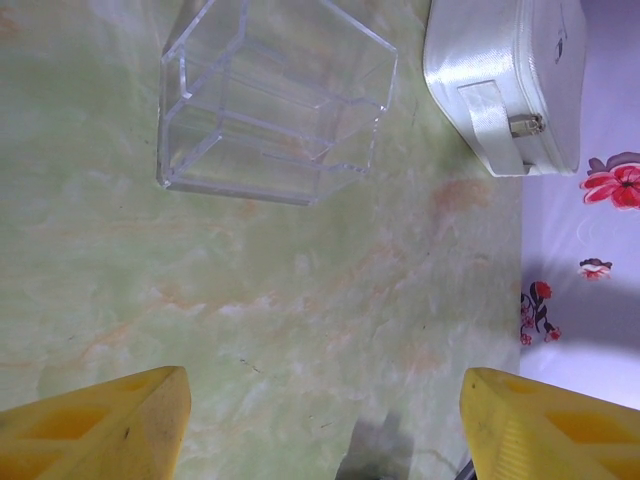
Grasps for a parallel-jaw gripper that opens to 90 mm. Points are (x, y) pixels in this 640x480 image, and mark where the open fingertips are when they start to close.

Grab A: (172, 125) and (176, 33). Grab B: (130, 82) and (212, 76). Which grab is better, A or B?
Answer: B

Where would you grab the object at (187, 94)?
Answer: [[145, 87], [203, 83]]

